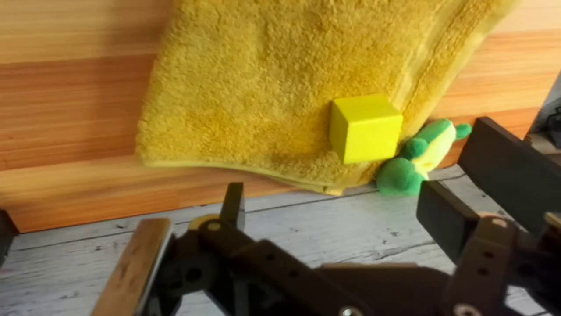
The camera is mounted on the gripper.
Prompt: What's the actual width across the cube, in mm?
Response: 40

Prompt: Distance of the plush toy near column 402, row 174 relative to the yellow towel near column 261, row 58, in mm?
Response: 123

